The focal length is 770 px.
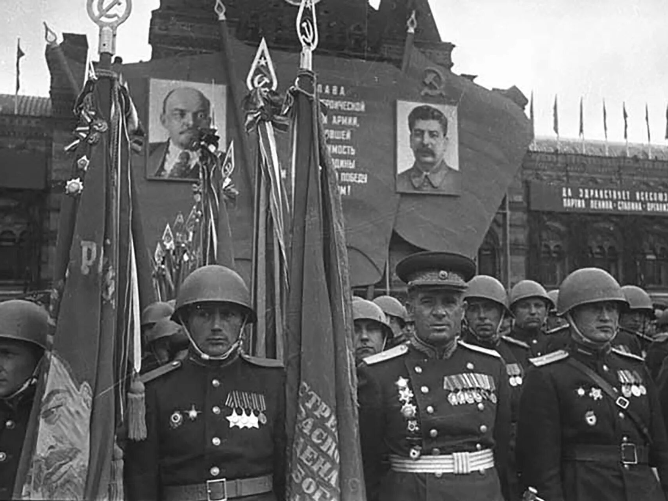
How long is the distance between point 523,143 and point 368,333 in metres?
2.30

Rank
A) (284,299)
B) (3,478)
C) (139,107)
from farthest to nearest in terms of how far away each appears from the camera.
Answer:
(139,107) > (284,299) > (3,478)

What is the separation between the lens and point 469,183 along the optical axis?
560 cm

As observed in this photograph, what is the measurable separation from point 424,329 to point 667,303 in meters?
3.07

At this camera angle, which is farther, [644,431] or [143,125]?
[143,125]

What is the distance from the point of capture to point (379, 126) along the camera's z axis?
535 centimetres

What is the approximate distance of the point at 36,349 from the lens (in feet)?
10.7

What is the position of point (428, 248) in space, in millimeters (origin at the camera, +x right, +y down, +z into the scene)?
(662, -14, 5383)

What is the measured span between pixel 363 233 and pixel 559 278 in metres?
1.60

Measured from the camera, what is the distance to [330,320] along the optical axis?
11.7 feet

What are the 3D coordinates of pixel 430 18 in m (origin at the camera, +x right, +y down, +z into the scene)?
(0.67, -1.61, 5.30)

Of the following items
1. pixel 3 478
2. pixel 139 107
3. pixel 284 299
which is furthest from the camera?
pixel 139 107

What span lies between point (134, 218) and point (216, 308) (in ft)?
3.10

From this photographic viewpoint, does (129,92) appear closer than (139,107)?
Yes

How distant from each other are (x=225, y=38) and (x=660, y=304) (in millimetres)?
3816

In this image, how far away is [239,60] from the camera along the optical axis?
5696 mm

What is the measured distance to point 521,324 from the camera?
541cm

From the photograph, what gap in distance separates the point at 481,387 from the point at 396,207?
2.09 metres

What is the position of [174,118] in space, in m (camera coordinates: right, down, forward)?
(-1.17, -0.97, 5.66)

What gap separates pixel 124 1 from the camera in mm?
3436

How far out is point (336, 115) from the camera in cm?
538

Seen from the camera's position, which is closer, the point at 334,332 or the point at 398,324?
the point at 334,332

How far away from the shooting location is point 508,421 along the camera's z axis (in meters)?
3.54
